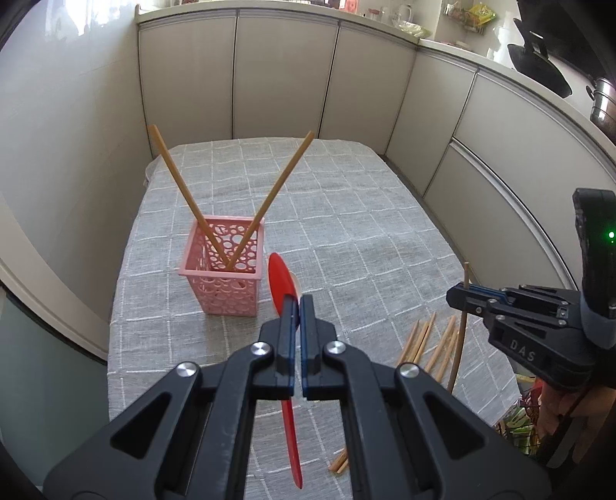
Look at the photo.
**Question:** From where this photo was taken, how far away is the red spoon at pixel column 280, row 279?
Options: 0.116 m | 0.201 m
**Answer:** 0.116 m

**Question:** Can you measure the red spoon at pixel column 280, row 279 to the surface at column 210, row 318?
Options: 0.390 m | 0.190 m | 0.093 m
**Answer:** 0.190 m

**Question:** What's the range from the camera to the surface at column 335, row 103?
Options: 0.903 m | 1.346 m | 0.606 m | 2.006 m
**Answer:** 0.903 m

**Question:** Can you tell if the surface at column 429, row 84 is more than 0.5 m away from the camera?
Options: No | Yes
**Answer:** Yes

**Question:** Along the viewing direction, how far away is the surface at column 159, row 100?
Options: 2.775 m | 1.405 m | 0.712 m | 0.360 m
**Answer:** 0.712 m

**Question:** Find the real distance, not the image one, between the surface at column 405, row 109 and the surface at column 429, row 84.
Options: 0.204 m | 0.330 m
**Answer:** 0.204 m

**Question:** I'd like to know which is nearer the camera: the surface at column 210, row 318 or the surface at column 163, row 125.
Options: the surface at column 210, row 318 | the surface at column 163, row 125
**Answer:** the surface at column 210, row 318

